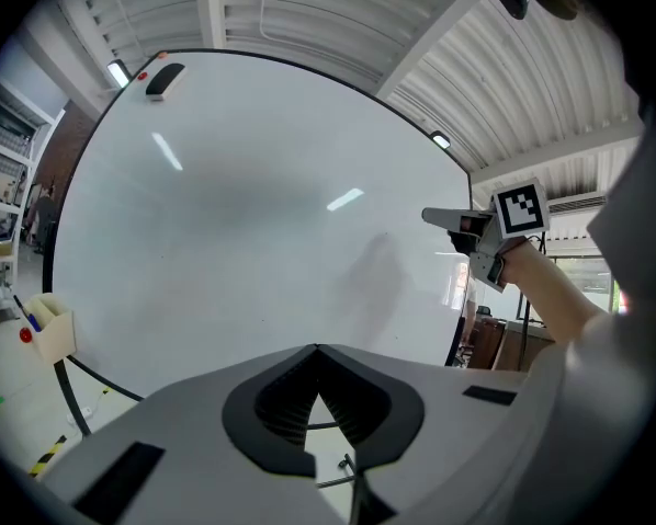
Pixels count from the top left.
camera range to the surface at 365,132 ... 0.35 meters
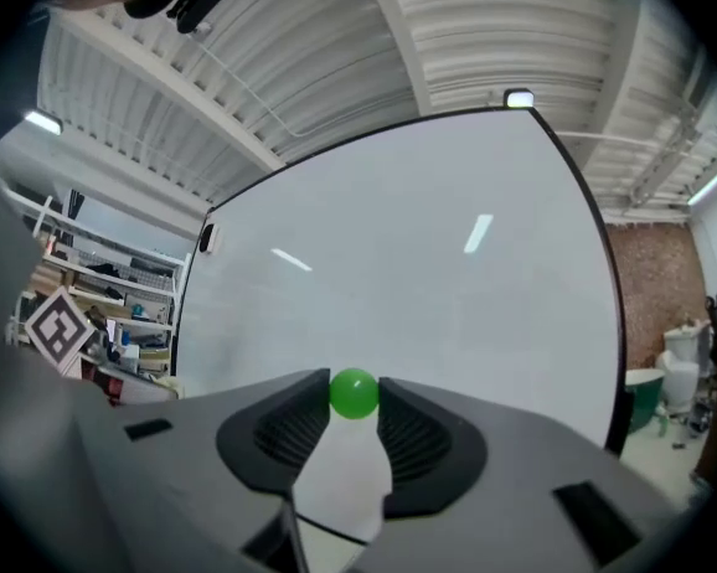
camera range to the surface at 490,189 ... 0.25 meters
